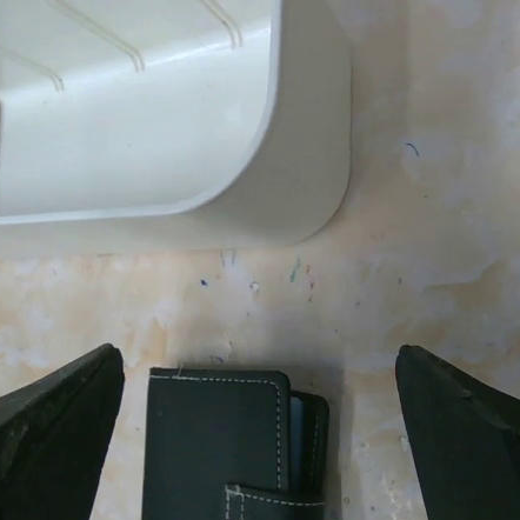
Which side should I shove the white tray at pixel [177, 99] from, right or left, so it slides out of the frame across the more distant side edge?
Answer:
left
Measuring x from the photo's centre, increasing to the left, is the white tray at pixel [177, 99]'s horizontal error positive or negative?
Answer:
positive
